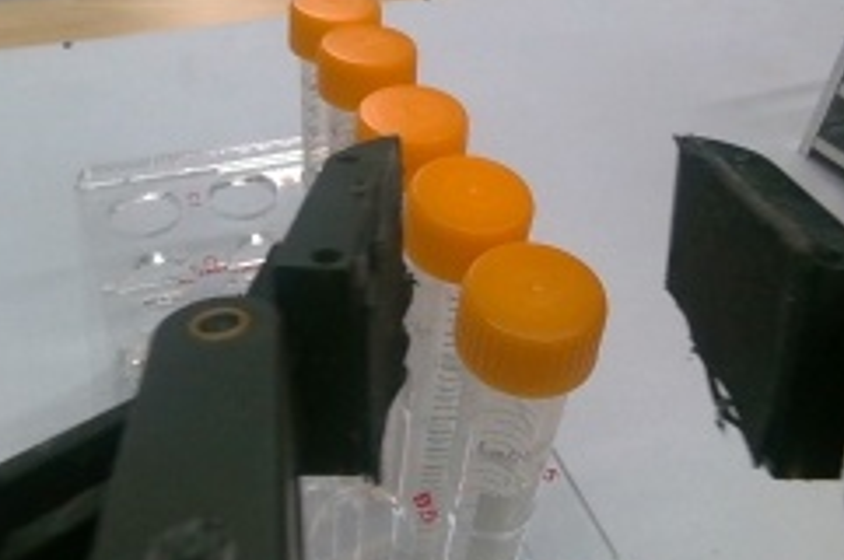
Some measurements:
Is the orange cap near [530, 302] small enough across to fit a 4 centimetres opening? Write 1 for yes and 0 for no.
1
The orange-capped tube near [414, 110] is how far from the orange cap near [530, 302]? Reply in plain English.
5 centimetres or so.
